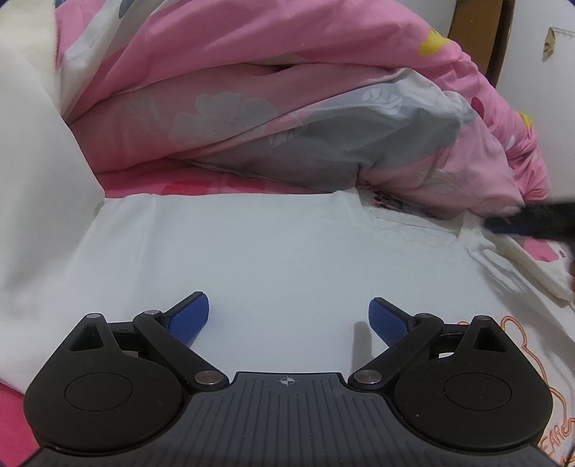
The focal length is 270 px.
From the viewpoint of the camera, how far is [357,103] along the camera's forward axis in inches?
9.61

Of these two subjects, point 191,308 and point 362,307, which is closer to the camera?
point 191,308

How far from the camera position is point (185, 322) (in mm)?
105

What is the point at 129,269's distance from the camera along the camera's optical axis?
5.32 inches

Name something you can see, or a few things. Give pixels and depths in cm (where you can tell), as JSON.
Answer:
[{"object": "white wall", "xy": [550, 107]}, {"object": "ribbed neckline", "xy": [413, 224], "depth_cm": 26.8}, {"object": "pink sheet", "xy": [11, 423]}, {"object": "bulky pink duvet", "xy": [287, 107], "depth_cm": 24.2}, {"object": "brown wooden headboard", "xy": [474, 32]}, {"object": "white shirt", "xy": [251, 251], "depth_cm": 17.5}]

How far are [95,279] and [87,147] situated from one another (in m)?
0.153

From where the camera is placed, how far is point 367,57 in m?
0.231

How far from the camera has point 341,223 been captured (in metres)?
0.234

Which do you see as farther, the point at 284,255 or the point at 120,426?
the point at 284,255

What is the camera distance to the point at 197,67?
18.9 centimetres

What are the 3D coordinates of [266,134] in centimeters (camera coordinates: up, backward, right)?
(9.9, -25.2, -2.1)

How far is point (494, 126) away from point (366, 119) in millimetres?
309

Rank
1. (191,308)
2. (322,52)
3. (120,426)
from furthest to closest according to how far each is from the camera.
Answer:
1. (322,52)
2. (191,308)
3. (120,426)

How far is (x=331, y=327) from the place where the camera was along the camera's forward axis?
14.0 cm

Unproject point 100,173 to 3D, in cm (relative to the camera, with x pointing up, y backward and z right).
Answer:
(6.3, -22.2, -19.4)

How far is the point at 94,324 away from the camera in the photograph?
74 mm

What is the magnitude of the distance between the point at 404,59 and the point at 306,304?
0.288 meters

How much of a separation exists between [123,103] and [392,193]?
323 mm
